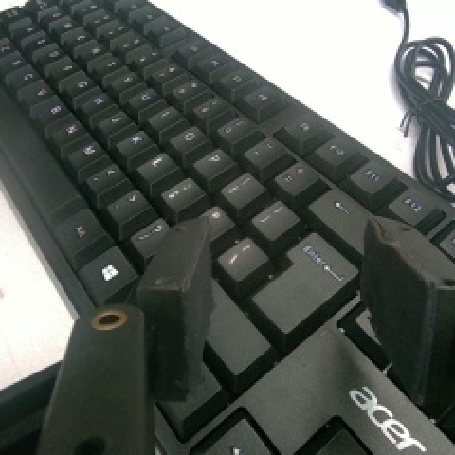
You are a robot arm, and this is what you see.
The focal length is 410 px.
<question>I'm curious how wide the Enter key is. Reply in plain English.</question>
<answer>It's about 0.020 m across.</answer>
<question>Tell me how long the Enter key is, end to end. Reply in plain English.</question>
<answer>Looks like 0.035 m.</answer>
